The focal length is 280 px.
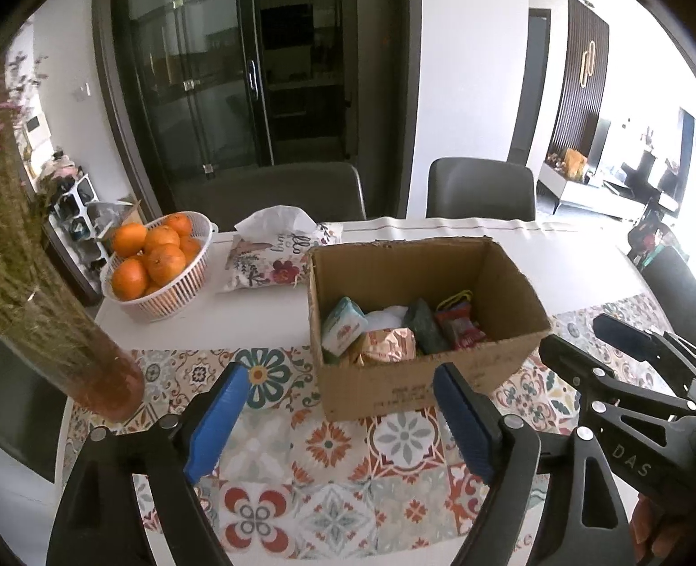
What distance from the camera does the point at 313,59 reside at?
3.647 ft

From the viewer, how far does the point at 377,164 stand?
1.58m

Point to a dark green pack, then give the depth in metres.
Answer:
[425, 326], 0.317 metres

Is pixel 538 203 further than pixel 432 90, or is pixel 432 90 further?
pixel 538 203

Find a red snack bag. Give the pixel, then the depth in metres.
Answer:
[458, 330], 0.334 metres

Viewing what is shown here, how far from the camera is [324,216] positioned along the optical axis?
0.59 metres

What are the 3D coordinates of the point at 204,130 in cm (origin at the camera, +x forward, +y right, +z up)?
(116.7, -75.7, 82.1)

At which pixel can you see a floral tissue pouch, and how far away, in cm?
(274,256), 43.8 cm

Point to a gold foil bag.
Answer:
(386, 344)

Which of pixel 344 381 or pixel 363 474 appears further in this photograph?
pixel 363 474

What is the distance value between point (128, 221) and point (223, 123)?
0.79 m

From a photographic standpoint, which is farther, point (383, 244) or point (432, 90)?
point (432, 90)

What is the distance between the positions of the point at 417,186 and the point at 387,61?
73.4cm

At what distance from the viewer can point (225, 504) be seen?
22.9 cm

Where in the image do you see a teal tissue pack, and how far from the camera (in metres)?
(344, 328), 0.292 metres

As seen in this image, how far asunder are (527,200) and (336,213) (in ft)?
1.86

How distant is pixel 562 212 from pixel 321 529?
3.00 meters

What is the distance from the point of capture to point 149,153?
1.15m

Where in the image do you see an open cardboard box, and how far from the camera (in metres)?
[389, 391], 0.248 metres

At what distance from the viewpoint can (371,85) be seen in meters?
1.21

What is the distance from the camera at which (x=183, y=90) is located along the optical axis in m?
0.97

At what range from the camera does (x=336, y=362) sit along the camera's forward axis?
0.30 m

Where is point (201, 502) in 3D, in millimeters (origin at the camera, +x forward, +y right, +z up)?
(226, -180, -270)
